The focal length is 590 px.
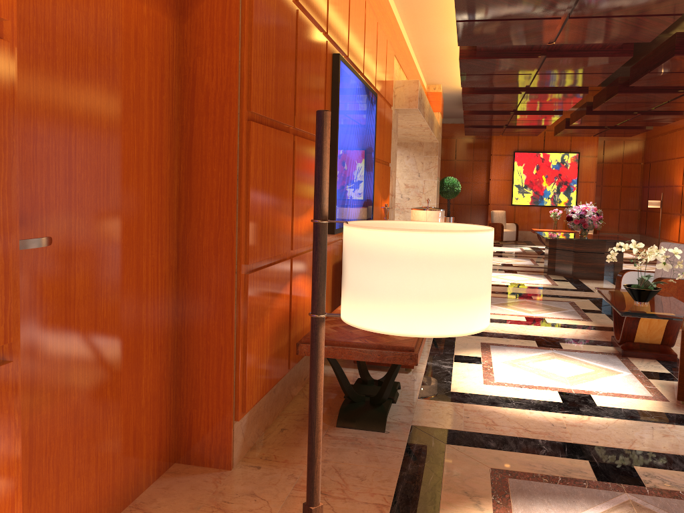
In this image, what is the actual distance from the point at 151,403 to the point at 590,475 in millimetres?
2342

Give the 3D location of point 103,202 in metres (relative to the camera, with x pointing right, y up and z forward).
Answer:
(-1.00, 0.13, 2.47)

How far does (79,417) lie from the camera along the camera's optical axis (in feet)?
7.80

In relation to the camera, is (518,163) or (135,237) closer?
(135,237)

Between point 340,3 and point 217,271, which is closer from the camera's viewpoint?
point 217,271

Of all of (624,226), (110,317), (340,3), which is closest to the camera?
(110,317)

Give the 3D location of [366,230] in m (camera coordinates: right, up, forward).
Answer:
(0.04, 0.00, 1.09)

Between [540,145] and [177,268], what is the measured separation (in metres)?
17.5

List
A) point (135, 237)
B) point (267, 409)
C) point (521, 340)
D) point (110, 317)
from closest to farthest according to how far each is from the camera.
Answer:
point (110, 317)
point (135, 237)
point (267, 409)
point (521, 340)

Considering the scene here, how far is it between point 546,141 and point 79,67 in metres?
18.3

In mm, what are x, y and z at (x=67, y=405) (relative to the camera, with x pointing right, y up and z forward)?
(-1067, -670, 2303)

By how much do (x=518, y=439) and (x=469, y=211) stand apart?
1842cm

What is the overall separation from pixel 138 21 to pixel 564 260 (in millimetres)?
9832

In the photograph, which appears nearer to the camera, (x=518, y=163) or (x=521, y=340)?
(x=521, y=340)

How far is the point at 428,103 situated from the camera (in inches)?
429

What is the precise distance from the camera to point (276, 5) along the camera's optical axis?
336 cm

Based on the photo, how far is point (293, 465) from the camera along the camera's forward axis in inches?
126

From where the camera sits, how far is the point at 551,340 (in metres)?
6.11

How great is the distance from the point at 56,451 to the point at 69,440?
0.07 m

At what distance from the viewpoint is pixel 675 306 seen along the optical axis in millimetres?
5585

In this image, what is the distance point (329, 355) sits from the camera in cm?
349

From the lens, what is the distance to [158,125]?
9.44 feet

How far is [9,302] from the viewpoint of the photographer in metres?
1.49
